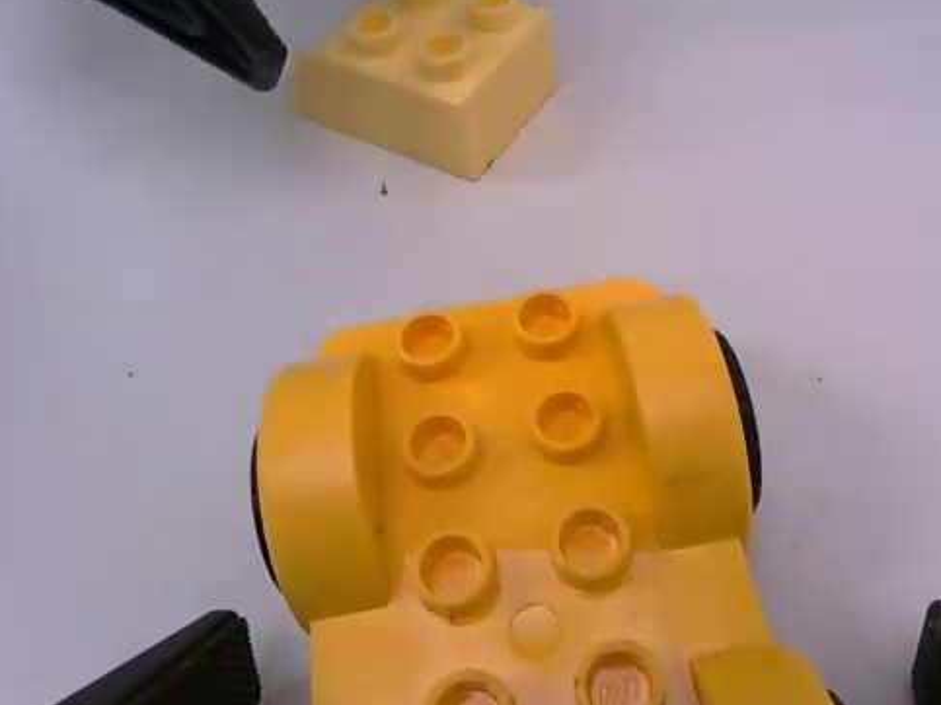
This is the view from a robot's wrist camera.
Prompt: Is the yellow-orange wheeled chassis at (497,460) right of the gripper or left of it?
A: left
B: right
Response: A

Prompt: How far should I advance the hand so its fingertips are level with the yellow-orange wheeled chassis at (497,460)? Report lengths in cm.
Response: 0.8 cm.

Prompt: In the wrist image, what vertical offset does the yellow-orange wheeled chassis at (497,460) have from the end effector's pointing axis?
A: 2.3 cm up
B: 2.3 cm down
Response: A

